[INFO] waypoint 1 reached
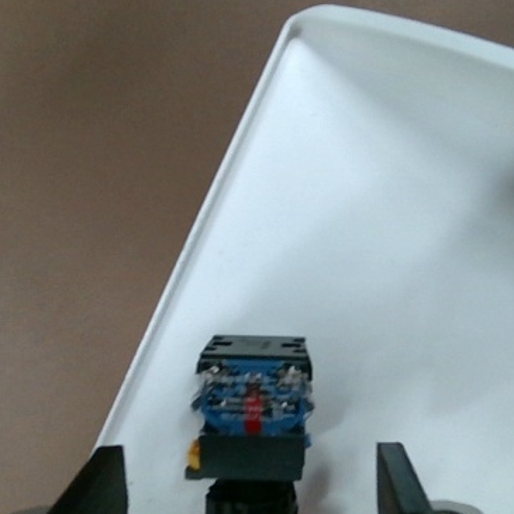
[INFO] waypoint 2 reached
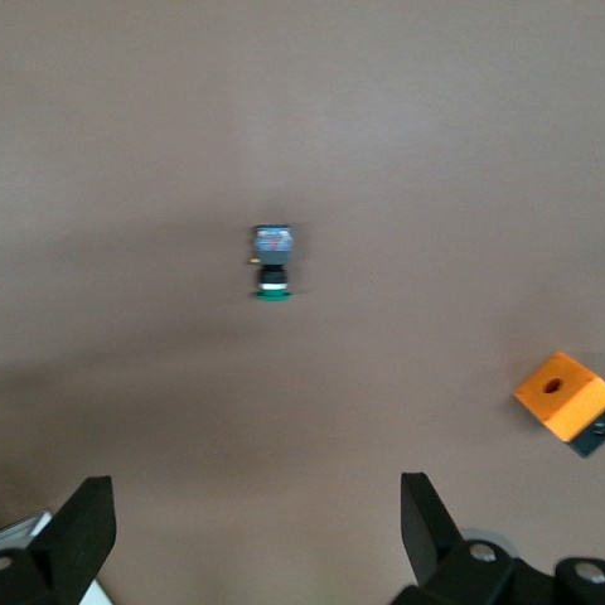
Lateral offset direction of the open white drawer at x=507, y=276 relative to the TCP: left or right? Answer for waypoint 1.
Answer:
Looks like right.
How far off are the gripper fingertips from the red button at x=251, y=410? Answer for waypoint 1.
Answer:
The gap is 15 millimeters.
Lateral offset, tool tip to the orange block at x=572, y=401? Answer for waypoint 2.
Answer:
Just about 302 millimeters to the right.
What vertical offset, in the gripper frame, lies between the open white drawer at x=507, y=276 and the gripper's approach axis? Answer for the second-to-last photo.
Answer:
Around 52 millimeters up, I think.
